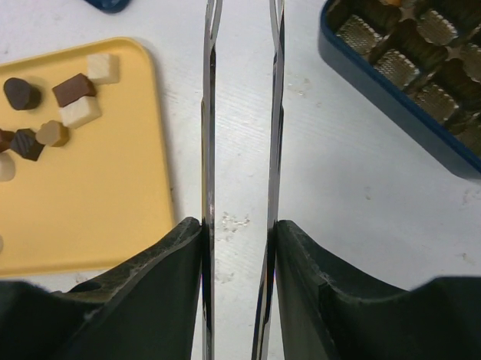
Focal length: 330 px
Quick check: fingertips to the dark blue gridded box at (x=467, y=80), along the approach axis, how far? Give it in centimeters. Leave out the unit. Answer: 13.1
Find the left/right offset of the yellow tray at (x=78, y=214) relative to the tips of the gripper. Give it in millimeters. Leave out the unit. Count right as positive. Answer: -169
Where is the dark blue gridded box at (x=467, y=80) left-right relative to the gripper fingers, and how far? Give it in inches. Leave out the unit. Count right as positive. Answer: 6.6
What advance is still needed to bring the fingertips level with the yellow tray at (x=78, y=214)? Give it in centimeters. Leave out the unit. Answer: 11.5
